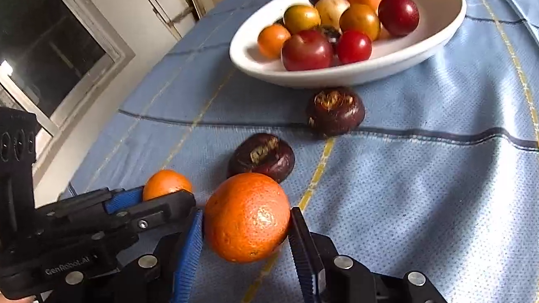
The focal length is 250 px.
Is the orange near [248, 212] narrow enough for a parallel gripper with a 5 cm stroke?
Yes.

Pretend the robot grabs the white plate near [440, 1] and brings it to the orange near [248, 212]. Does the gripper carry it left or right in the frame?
Left.

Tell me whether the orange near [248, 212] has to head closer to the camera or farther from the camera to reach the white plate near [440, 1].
Farther.

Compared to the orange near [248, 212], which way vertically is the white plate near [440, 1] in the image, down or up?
Up.

